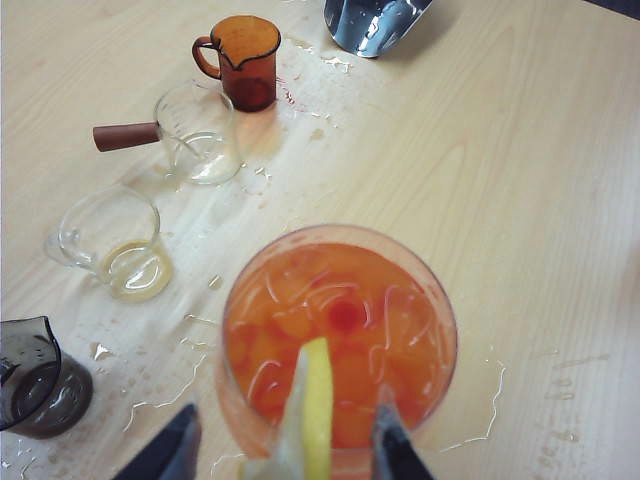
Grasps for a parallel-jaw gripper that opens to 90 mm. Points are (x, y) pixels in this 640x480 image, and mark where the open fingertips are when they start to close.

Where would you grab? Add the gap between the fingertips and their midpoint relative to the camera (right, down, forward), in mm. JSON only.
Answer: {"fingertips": [[99, 169], [182, 141]], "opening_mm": 68, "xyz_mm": [-153, -71, 375]}

